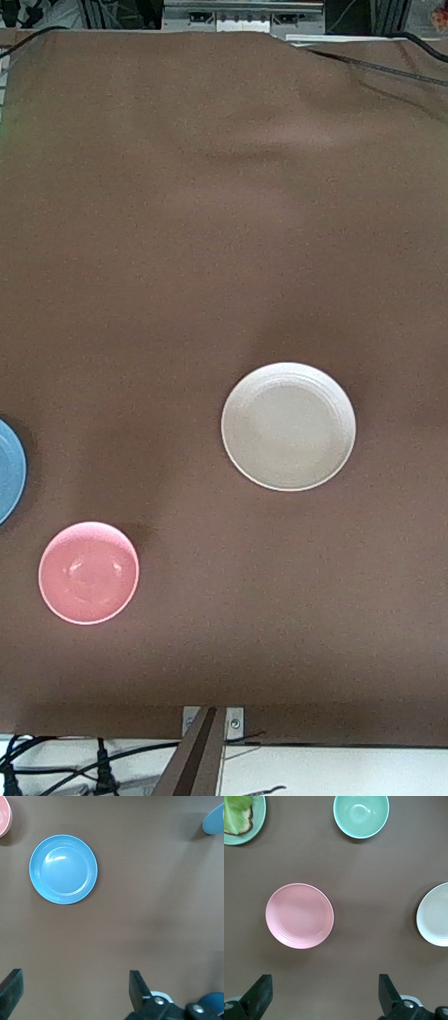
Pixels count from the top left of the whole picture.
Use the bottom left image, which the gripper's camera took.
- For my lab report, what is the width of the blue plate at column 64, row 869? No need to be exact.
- 202 mm
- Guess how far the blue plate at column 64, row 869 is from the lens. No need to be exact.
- 542 mm
